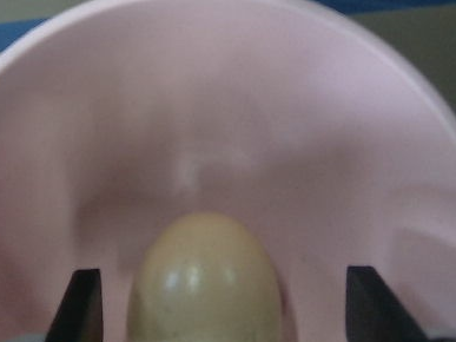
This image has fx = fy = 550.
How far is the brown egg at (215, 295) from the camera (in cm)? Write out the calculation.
Physical span ≈ 4.2 cm
Endpoints: (131, 295), (279, 295)
Apparent span = 279 - 131 = 148 px
Distance from the camera = focal length * physical span / apparent span = 550 * 4.2 / 148 = 15.6 cm
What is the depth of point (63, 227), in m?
0.17
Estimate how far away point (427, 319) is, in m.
0.14
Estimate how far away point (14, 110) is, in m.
0.14
